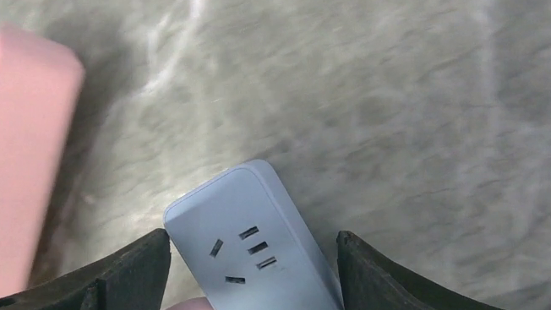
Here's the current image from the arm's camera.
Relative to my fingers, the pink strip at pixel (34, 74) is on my left.
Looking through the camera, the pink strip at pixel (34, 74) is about 12.4 centimetres away.
